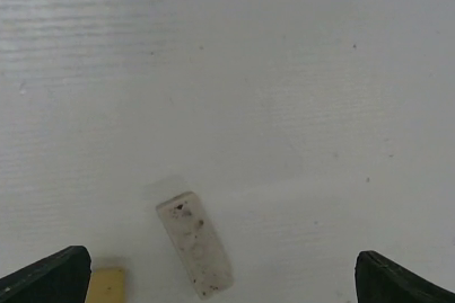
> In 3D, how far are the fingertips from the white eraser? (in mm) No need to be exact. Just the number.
72
